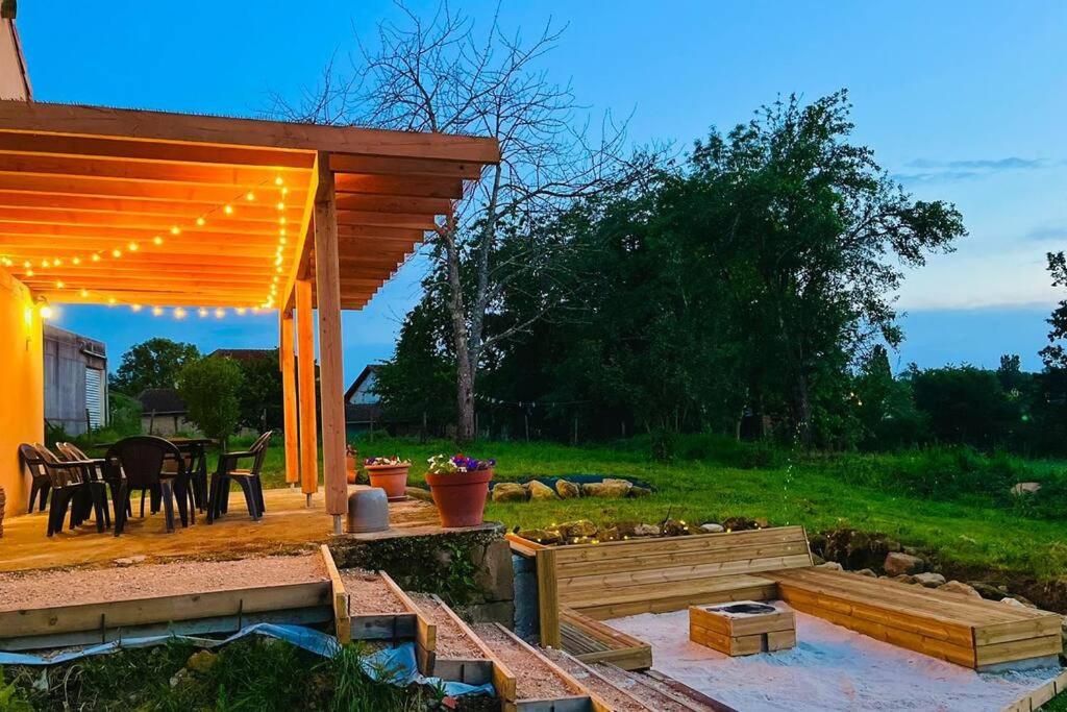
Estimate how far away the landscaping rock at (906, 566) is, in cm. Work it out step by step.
Endpoints: (883, 564), (923, 564)
True span: about 36.8 cm
Span in pixels = 923 - 883 = 40 px
Focal length: about 840 px
Depth = focal length * true span / span in pixels = 840 * 36.8 / 40 = 772.8 cm
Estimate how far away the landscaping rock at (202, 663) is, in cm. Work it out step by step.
Endpoints: (188, 660), (218, 660)
True span: about 12.3 cm
Span in pixels = 218 - 188 = 30 px
Depth = focal length * true span / span in pixels = 840 * 12.3 / 30 = 344.4 cm
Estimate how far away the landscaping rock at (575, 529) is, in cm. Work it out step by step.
Endpoints: (559, 533), (596, 526)
True span: about 36.1 cm
Span in pixels = sqrt((596 - 559)^2 + (533 - 526)^2) = 38 px
Depth = focal length * true span / span in pixels = 840 * 36.1 / 38 = 798.0 cm
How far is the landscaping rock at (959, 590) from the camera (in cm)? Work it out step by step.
Endpoints: (936, 588), (981, 597)
True span: about 35.6 cm
Span in pixels = sqrt((981 - 936)^2 + (597 - 588)^2) = 46 px
Depth = focal length * true span / span in pixels = 840 * 35.6 / 46 = 650.1 cm
